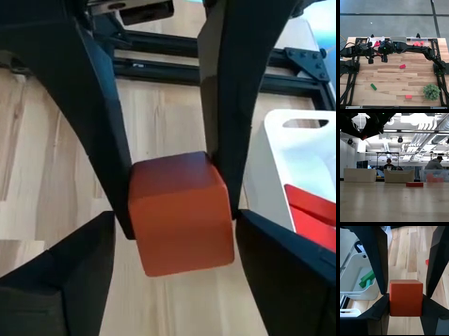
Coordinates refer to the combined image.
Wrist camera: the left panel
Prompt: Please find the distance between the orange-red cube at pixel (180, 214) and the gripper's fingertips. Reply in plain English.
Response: Measured from the fingertips, the orange-red cube at pixel (180, 214) is 0.7 centimetres away.

